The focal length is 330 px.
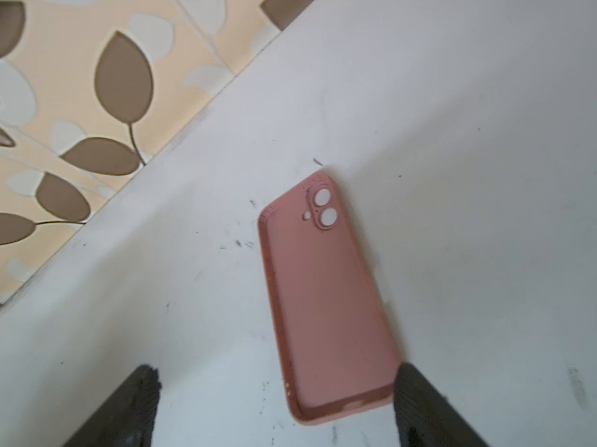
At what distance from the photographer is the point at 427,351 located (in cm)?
18.8

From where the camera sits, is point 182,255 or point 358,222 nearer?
point 358,222

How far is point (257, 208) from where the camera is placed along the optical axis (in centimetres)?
29.7

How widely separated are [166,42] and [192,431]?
38.7 cm

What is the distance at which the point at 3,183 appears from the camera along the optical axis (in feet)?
1.44

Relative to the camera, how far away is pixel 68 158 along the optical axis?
0.44m

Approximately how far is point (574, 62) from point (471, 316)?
152 mm

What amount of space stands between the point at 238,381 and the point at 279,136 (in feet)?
0.67

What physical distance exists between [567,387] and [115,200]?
0.51 meters

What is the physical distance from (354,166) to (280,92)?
138 millimetres

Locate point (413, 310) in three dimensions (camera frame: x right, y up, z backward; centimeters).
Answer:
(6.6, -4.6, -19.9)

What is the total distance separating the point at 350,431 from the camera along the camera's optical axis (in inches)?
7.66

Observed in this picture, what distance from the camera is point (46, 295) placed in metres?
0.48

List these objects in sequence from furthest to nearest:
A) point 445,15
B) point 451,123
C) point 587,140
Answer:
point 445,15, point 451,123, point 587,140

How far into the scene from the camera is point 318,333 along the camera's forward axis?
0.22 metres

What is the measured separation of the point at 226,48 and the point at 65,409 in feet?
1.44

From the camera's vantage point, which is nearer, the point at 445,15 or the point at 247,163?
the point at 445,15

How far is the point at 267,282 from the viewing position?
25.2 centimetres

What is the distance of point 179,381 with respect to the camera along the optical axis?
275 mm

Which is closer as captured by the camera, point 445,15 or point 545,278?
point 545,278

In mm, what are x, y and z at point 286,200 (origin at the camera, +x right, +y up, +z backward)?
(-11, 19, -275)

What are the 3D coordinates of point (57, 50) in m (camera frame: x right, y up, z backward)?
(-0.280, 0.189, -0.344)

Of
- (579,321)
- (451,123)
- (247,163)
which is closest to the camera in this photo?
(579,321)
